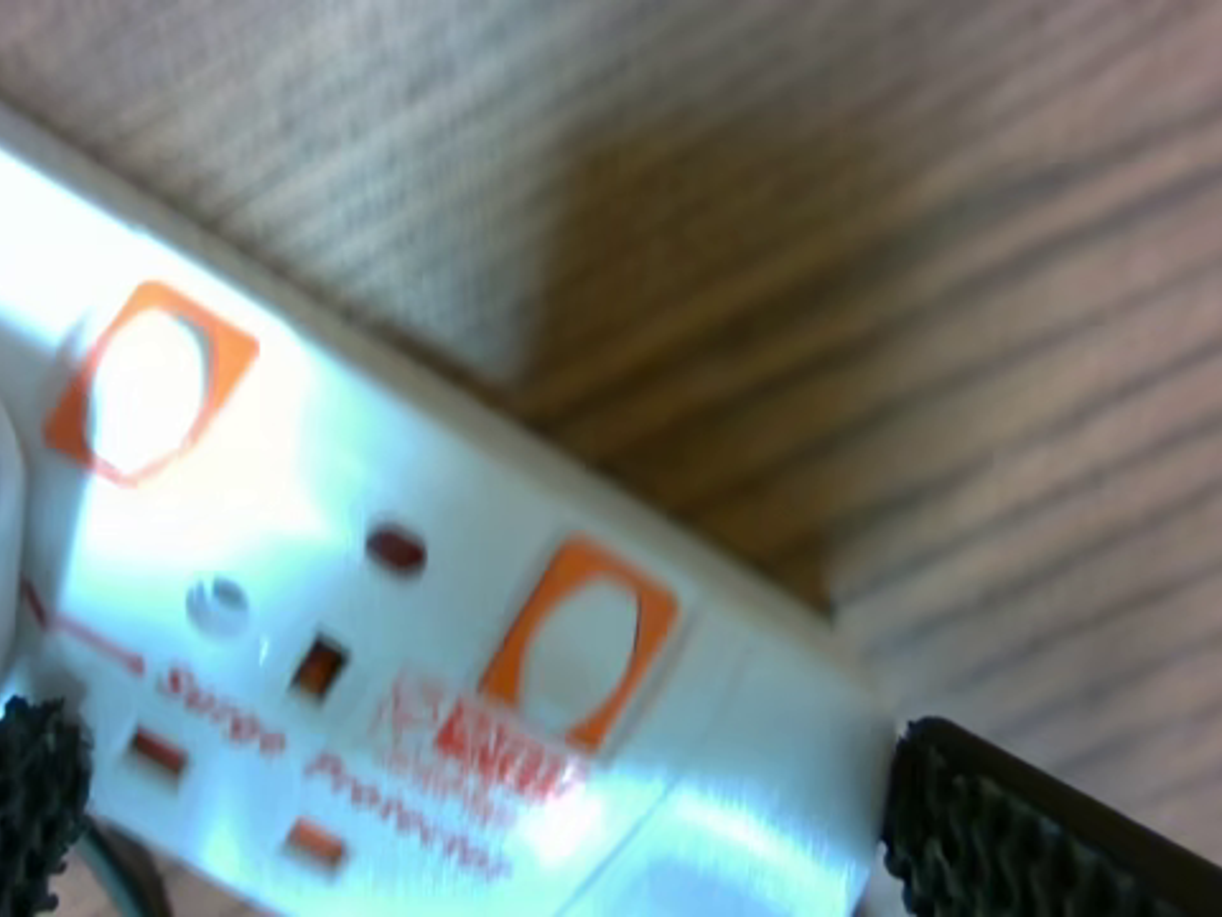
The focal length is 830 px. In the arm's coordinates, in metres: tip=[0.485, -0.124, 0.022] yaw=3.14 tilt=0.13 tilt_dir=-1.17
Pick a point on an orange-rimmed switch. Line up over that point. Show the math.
Orange-rimmed switch: pixel (591, 584)
Where the gripper would land: (494, 758)
Error right in the picture ≈ 0.010 m
Error up in the picture ≈ 0.021 m
Picture right, in the arm's axes = (cos(yaw), sin(yaw)) = (cos(3.14), sin(3.14)) = (-1.000, 0.002)
Picture up, in the arm's axes = (-sin(yaw), cos(yaw)) = (-0.002, -1.000)
Move = error right · picture right + error up · picture up = 0.010 · (-1.000, 0.002) + 0.021 · (-0.002, -1.000) = (-0.010, -0.021) m
Goal = tip + move = (0.485, -0.124) + (-0.010, -0.021) = (0.475, -0.145) m
Length of the move = √((-0.010)² + (-0.021)²) = 0.023 m
Lined up before the move (within 0.02 m)? 0.023 ≥ 0.02, so no
